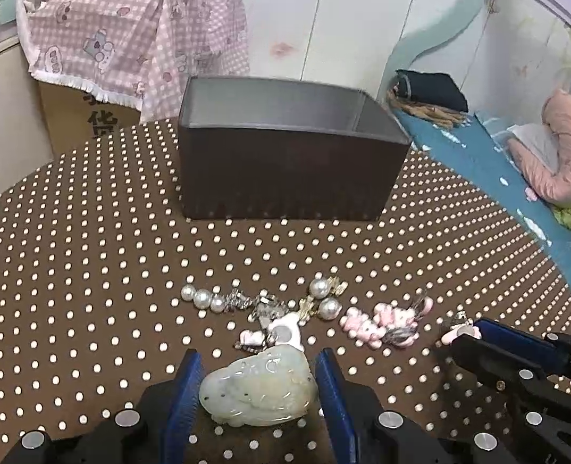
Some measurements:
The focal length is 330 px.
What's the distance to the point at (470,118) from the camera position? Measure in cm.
151.5 cm.
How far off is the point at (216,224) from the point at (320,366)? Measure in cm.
12.9 cm.
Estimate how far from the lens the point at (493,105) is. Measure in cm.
146.9 cm.
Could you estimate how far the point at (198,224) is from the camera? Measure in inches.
8.3 in.
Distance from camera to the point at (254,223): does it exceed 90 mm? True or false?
True.
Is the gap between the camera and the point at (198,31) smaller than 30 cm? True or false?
False.
